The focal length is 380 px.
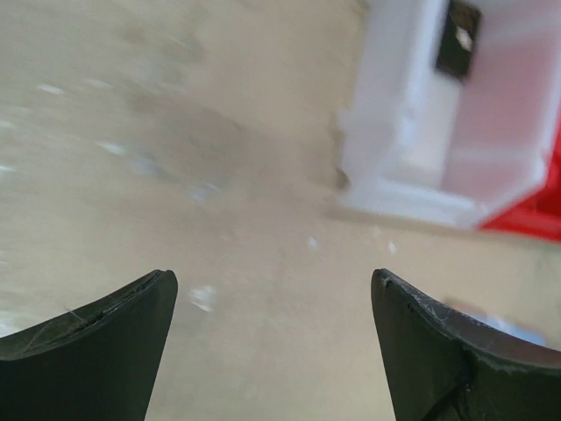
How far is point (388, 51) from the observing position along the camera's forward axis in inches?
8.85

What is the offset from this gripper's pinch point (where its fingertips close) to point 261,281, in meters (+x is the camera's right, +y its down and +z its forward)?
(-0.010, 0.023, 0.114)

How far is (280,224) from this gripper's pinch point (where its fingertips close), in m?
0.114

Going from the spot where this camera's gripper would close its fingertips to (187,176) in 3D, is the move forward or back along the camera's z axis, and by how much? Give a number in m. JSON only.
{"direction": "forward", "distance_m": 0.086}

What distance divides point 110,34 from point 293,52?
10.9 centimetres

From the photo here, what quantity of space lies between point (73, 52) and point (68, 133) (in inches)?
1.69

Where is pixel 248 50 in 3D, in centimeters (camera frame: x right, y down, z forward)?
(-2.0, -10.0, 23.6)

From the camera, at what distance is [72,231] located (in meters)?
0.215

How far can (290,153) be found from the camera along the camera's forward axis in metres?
0.256

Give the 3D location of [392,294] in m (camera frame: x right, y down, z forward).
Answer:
(0.035, 0.026, 0.117)

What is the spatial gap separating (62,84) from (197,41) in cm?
7.8

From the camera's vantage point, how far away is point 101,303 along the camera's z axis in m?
0.102

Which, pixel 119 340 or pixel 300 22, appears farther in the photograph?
pixel 300 22

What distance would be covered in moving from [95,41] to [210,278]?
152 millimetres

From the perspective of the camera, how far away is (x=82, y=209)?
0.216m

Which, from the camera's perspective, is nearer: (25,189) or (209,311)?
(25,189)

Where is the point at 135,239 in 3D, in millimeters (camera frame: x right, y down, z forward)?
(-87, 18, 228)

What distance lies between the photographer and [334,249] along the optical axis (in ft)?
0.917

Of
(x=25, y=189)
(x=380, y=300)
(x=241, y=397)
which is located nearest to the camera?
(x=380, y=300)

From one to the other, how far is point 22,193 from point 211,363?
156 mm

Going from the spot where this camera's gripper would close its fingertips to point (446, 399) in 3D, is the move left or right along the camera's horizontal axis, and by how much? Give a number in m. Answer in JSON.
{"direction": "right", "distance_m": 0.038}

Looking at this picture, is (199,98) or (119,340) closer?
(119,340)

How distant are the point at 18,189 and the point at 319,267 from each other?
0.627 ft

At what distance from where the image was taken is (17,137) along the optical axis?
19.9 cm

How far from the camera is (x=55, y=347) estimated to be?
0.073 m

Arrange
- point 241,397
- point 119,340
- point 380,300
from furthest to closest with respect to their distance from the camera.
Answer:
point 241,397
point 380,300
point 119,340

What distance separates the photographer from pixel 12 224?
20.4 cm
